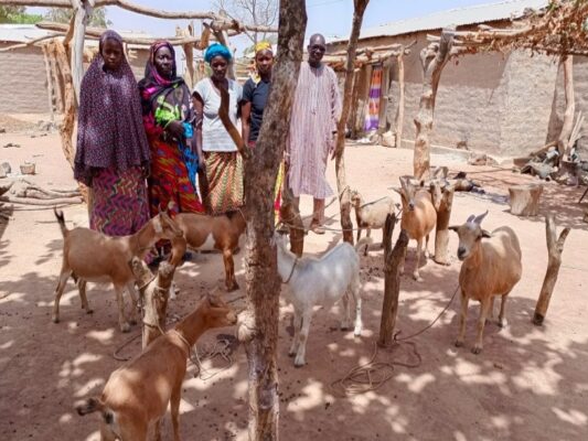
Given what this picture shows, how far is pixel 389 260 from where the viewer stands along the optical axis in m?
4.05

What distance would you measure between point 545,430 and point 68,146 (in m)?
8.14

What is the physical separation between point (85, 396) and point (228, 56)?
11.2 feet

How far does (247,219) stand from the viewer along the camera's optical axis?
225 cm

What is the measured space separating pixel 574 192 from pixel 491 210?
11.5 feet

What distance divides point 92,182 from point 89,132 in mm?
567

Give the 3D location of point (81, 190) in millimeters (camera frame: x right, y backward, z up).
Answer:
(-3646, -7852, 519)

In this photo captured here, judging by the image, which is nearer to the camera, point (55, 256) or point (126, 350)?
point (126, 350)

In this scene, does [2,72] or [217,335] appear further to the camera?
[2,72]

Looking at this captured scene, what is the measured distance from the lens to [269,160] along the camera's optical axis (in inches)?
84.1

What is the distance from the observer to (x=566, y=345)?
14.0ft

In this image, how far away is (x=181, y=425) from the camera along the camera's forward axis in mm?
3116

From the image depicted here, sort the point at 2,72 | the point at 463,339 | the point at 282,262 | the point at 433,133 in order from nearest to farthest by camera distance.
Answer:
the point at 282,262, the point at 463,339, the point at 433,133, the point at 2,72

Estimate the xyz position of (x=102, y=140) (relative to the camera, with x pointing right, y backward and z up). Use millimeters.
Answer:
(-1949, -4655, 812)

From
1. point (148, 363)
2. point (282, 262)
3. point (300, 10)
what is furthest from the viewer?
point (282, 262)

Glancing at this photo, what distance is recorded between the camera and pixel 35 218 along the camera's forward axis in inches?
297

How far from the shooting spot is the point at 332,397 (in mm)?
3474

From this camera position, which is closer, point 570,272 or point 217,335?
point 217,335

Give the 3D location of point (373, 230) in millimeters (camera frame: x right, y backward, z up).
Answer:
(1331, -7678, -176)

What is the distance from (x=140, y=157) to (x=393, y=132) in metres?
14.6

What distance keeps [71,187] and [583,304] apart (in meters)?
9.17

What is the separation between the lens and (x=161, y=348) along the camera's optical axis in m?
2.73

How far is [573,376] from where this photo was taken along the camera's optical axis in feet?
12.5
